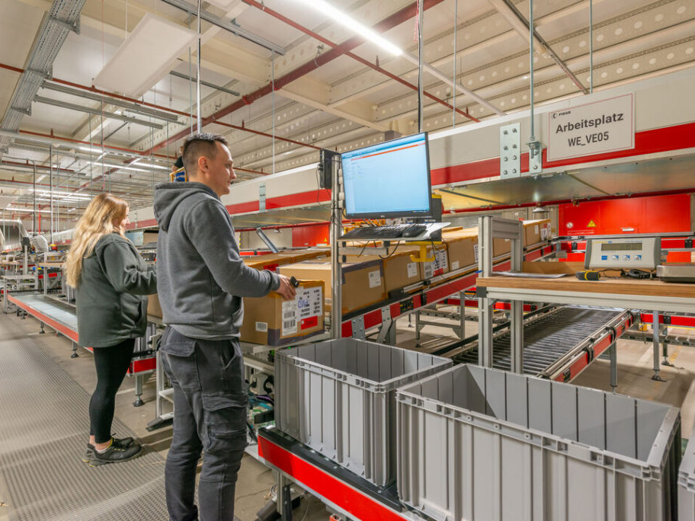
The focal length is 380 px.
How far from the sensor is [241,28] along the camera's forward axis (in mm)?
3982

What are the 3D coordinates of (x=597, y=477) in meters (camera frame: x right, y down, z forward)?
(0.59, 0.51, 0.88)

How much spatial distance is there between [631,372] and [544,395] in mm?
3796

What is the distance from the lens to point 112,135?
26.6 feet

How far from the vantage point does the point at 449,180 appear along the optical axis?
2.08m

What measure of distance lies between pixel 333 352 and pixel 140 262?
137cm

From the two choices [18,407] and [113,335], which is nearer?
[113,335]

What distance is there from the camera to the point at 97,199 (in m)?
2.47

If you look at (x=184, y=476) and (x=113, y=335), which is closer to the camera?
(x=184, y=476)

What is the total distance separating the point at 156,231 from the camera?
247 cm

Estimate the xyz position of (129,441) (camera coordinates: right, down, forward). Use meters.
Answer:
(-1.50, 1.25, 2.61)

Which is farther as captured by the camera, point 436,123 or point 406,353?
point 436,123

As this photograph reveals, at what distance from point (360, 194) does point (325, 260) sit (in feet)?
3.44

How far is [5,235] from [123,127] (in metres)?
5.13

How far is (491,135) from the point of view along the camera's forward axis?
1896 millimetres

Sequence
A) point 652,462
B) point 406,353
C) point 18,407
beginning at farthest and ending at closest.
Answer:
point 18,407 → point 406,353 → point 652,462

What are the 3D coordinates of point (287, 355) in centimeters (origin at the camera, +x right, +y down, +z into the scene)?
(-27, 43, 169)

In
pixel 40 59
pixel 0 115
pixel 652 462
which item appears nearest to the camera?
pixel 652 462

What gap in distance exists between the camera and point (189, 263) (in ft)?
4.92

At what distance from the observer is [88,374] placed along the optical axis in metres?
4.28

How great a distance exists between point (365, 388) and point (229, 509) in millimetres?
772

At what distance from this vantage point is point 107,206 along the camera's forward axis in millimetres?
2436

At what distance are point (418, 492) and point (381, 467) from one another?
167 mm
